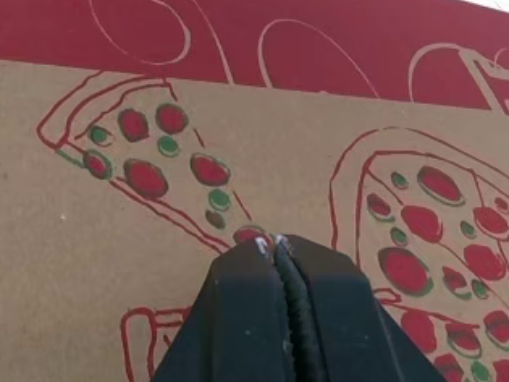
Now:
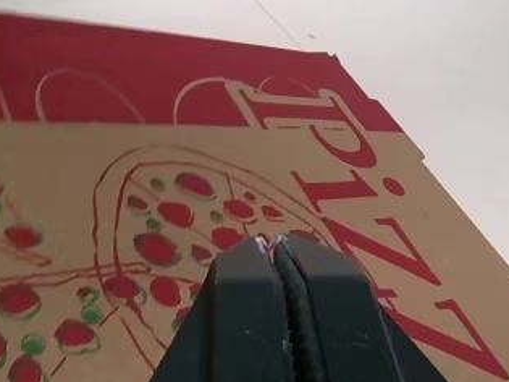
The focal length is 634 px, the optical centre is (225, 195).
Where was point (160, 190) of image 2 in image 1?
[402, 189]
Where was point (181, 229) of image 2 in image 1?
[430, 244]
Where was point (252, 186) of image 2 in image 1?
[503, 191]
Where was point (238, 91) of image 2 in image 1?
[473, 62]
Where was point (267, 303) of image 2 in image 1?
on the gripper
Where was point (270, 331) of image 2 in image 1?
on the gripper
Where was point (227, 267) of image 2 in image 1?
on the gripper
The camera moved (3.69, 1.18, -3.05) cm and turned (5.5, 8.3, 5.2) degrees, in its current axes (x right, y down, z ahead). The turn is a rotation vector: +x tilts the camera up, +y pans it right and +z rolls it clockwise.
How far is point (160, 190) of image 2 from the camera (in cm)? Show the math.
Same point in image 1: (402, 189)
Lens distortion: small
With the camera's turn undone = (402, 189) rotated by (-5.5, -8.3, -5.2) degrees = (308, 238)
Parallax in x = 308 - 160 = 148 px
Pixels from centre = 308 - 225 = 83 px
Depth = (focal length * move right - pixels from centre * move ahead) / parallax = (634 * 3.69 - 83 * (-3.05)) / 148 = (2339.46 - (-253.15)) / 148 = 2592.61 / 148 = 17.5 cm
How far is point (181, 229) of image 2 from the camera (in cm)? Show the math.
Same point in image 1: (430, 244)
Lens distortion: small
With the camera's turn undone = (430, 244) rotated by (-5.5, -8.3, -5.2) degrees = (340, 289)
Parallax in x = 340 - 181 = 159 px
Pixels from centre = 340 - 225 = 115 px
Depth = (focal length * move right - pixels from centre * move ahead) / parallax = (634 * 3.69 - 115 * (-3.05)) / 159 = (2339.46 - (-350.75)) / 159 = 2690.21 / 159 = 16.9 cm
